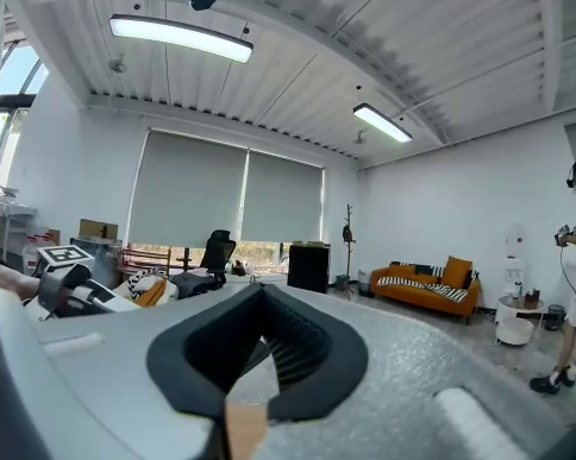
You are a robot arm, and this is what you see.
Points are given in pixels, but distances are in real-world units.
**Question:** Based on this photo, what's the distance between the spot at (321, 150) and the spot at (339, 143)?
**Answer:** 0.38 m

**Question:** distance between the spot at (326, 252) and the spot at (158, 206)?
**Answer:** 2.37 m

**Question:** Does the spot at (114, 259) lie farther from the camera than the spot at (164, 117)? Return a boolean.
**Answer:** False

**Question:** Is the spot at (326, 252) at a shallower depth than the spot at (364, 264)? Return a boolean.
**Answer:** True

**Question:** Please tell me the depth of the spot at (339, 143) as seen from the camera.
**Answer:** 3.09 m

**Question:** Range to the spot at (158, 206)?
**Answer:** 2.23 m

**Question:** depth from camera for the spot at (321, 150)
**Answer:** 3.31 m

